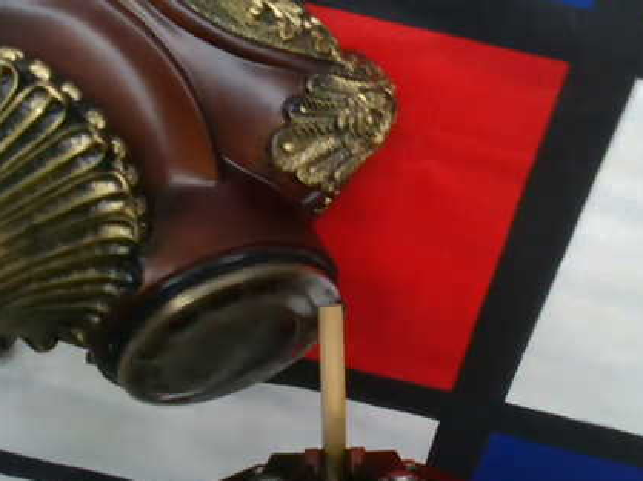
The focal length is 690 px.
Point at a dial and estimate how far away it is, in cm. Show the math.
Pixel: (216, 326)
Opposite edges: (100, 370), (332, 284)
Apparent size = sqrt((332 - 100)^2 + (370 - 284)^2) = 247 px
True size: about 8.3 cm
Depth = focal length * true size / apparent size = 690 * 8.3 / 247 = 23.2 cm
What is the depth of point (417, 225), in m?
0.306
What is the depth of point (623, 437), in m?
0.349
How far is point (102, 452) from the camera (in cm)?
40.2
